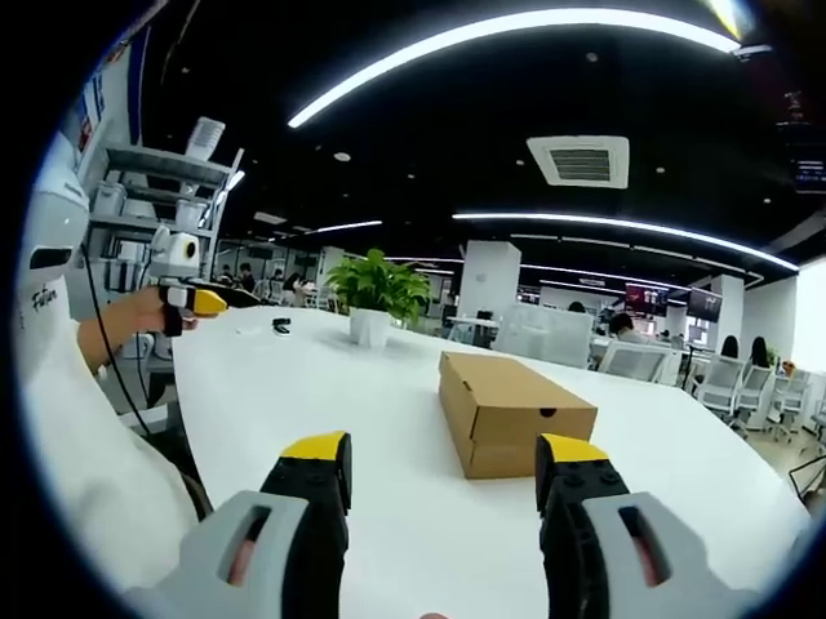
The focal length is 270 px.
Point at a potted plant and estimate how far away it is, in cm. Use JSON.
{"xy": [380, 289], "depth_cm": 86.0}
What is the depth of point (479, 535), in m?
0.172
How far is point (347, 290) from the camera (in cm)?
88.5
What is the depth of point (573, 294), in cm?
501.6
